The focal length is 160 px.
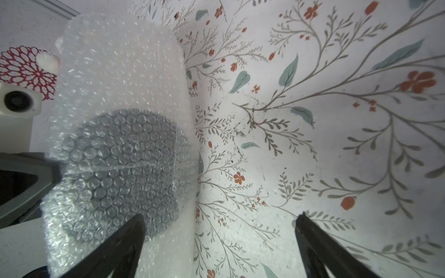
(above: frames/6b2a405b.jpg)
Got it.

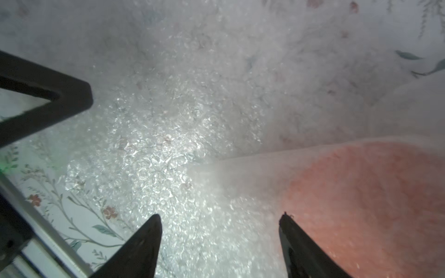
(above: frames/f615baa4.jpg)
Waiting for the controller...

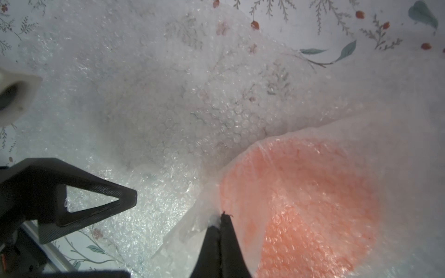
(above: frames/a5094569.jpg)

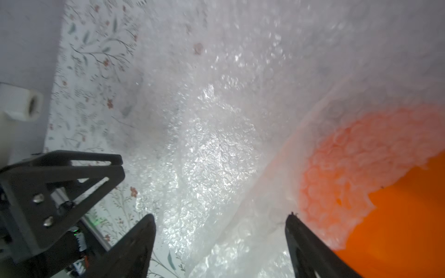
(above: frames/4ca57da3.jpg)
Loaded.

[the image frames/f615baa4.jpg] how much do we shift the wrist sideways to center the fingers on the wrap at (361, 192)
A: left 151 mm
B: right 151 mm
B
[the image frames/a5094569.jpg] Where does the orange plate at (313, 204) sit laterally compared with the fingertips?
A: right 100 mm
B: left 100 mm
A
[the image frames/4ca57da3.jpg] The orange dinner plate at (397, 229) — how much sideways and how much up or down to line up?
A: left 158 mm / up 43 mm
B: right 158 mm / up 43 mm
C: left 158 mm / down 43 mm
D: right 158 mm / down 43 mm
D
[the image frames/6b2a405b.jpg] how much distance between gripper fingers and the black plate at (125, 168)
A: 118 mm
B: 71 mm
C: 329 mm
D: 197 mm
A
